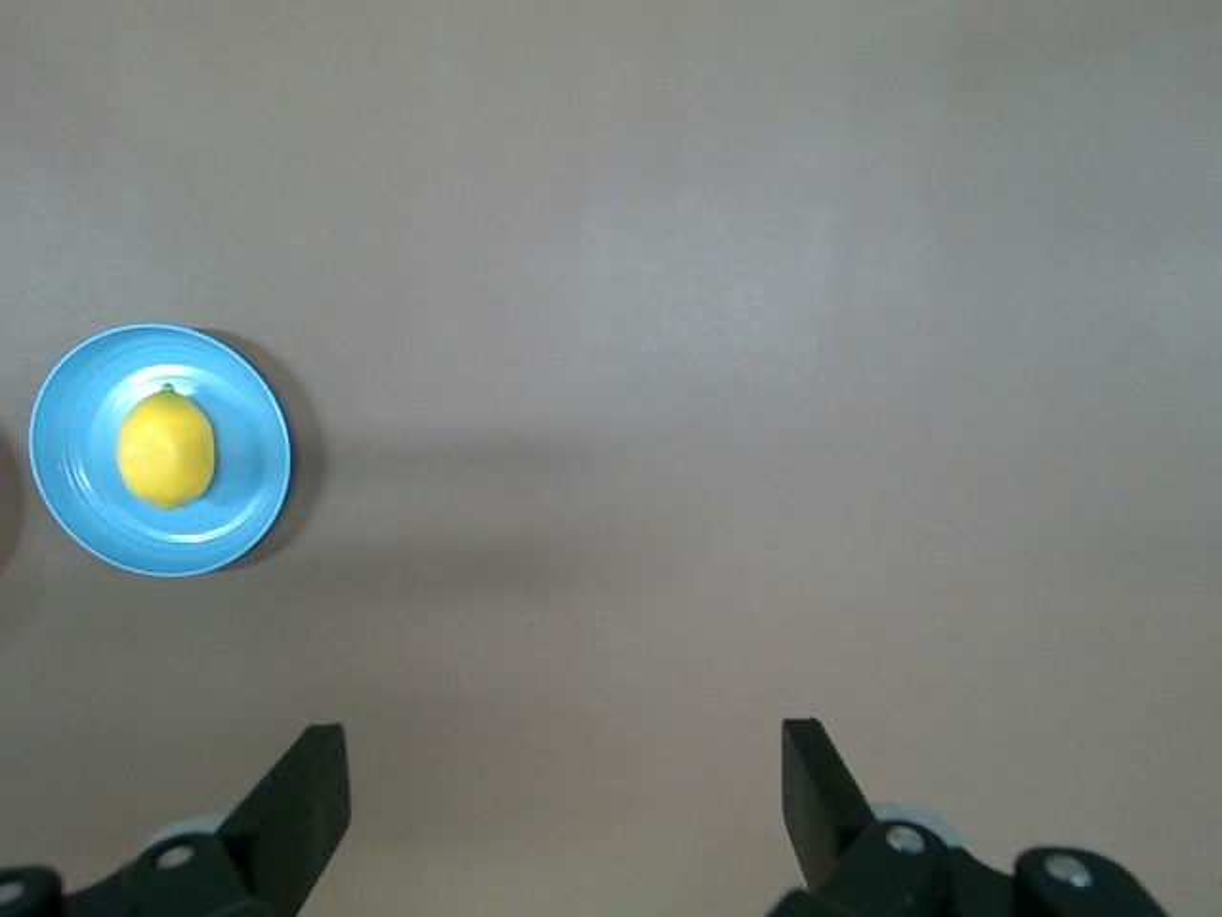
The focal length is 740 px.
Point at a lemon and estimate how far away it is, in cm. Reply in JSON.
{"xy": [167, 449], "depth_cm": 53.2}
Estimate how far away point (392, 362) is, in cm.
58.8
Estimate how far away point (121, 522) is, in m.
0.585
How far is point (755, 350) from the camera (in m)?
0.594
